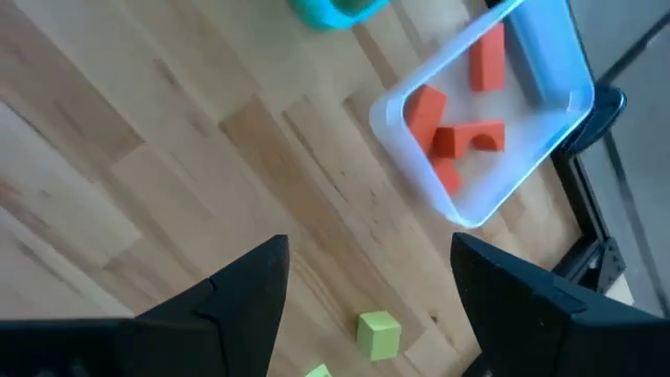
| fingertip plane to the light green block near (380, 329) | 6 inches |
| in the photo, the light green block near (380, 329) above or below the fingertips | Below |
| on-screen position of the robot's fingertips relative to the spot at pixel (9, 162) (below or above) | Below |
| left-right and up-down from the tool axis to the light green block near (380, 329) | Right: 1 inch; down: 7 inches |
